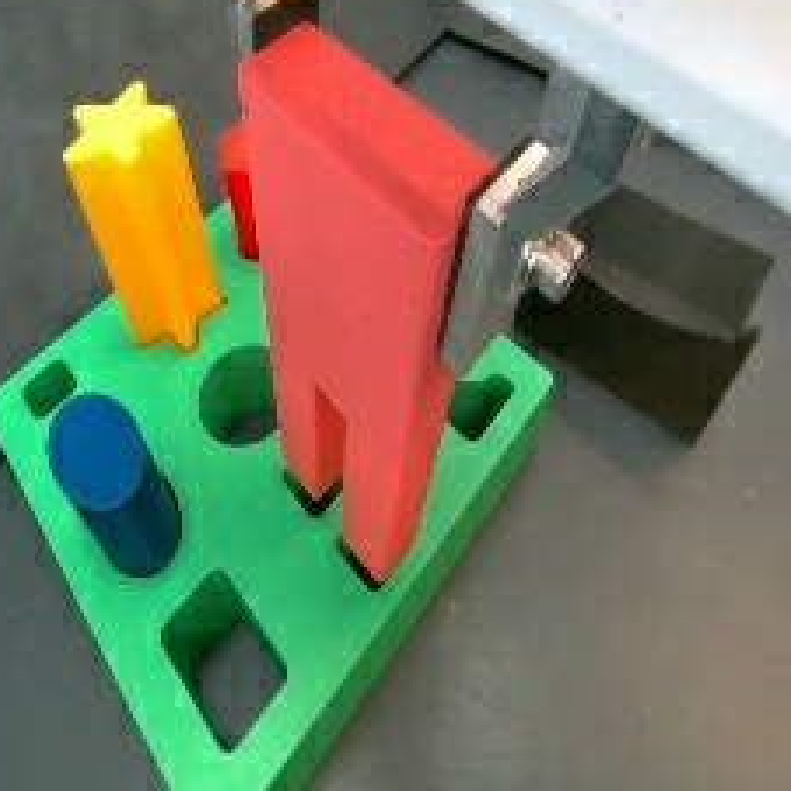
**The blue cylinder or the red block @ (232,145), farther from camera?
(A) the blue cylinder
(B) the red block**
B

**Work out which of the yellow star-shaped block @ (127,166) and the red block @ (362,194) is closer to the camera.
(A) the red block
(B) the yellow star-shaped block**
A

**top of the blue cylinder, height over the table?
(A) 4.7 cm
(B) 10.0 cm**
B

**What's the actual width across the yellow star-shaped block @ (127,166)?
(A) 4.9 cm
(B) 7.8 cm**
A

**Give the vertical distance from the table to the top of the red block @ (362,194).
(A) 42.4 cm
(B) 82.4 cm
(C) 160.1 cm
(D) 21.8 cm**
D

